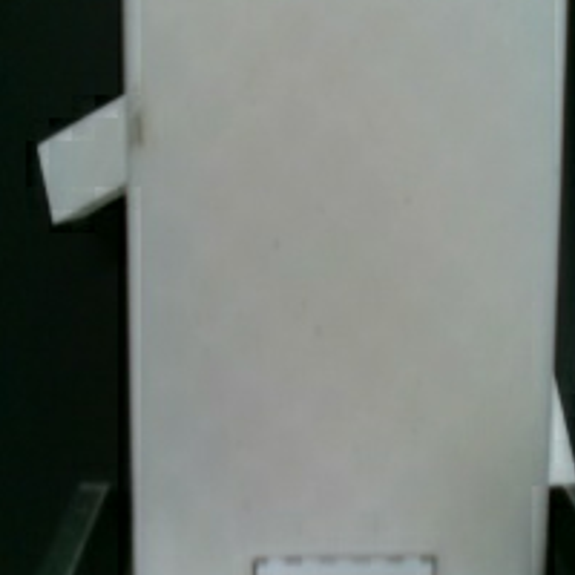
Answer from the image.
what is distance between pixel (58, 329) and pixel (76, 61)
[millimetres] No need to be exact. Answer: 77
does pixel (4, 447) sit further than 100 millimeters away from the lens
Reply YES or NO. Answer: YES.
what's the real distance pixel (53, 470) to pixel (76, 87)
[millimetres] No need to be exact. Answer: 113
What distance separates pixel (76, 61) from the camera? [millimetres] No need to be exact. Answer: 228
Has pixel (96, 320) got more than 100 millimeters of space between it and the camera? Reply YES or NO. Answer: YES.
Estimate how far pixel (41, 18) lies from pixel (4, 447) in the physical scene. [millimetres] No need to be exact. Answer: 126
